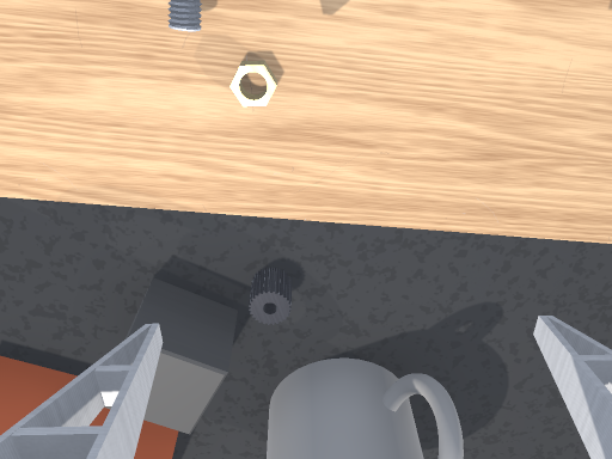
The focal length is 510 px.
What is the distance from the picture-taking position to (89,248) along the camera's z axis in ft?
0.809

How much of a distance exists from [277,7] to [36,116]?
110 millimetres

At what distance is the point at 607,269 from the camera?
0.847 ft

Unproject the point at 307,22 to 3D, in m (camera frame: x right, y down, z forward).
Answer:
(0.001, -0.080, 0.197)

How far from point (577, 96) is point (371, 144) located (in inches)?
3.44

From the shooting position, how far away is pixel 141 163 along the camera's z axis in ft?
0.738

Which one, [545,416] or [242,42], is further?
[545,416]

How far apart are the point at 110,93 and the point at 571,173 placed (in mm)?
203

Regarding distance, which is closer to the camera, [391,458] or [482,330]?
[391,458]

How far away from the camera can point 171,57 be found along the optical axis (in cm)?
20.3

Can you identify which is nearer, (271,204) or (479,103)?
(479,103)

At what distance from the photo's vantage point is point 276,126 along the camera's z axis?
218 mm

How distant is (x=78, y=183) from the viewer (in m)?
0.229

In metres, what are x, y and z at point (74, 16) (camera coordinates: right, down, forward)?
(-0.088, -0.081, 0.195)

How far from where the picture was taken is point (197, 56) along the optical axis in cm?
20.3

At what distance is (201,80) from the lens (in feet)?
0.682

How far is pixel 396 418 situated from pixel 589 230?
13.2 centimetres
